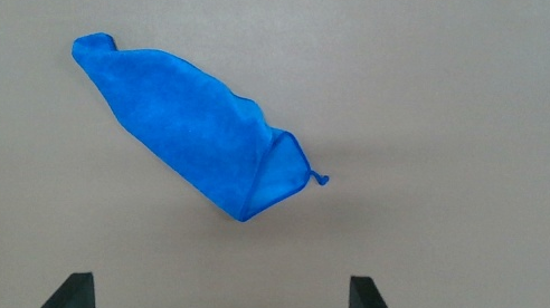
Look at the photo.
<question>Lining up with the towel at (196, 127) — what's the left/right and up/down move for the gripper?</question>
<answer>2.3in left / 0.6in up</answer>
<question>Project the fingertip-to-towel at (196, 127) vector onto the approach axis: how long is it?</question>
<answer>approximately 15.5in</answer>
